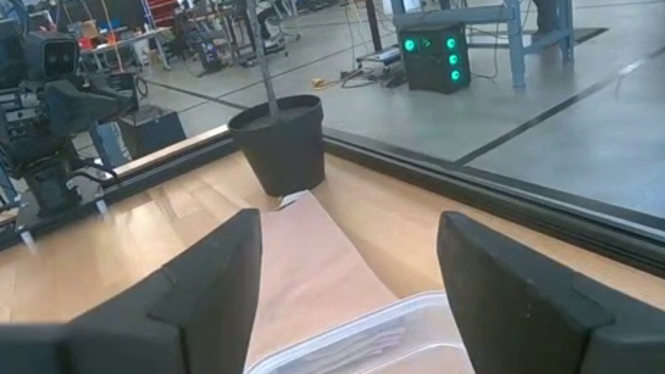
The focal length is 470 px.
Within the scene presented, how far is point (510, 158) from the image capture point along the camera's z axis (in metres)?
2.425

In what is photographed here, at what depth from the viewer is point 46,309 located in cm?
46.9

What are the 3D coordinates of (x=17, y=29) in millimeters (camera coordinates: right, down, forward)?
(-366, -183, 514)

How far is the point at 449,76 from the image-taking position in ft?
11.080

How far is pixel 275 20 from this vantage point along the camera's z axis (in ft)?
15.221

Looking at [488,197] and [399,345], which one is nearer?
[399,345]

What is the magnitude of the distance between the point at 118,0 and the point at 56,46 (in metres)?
4.184

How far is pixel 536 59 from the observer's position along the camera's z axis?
3654mm

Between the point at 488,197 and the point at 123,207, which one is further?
the point at 123,207

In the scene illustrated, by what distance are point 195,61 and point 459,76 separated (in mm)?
2564

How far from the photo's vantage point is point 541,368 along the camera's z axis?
7.2 cm

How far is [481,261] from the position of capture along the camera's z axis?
0.088 meters

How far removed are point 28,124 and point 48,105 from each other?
0.045 meters

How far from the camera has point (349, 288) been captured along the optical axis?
36.5 centimetres

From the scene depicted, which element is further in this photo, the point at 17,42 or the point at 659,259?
the point at 17,42

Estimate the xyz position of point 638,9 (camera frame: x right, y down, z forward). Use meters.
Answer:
(2.649, -1.545, 4.116)

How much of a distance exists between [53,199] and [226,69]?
4192 millimetres

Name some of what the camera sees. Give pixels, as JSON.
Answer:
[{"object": "clear tupperware", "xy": [334, 356]}]
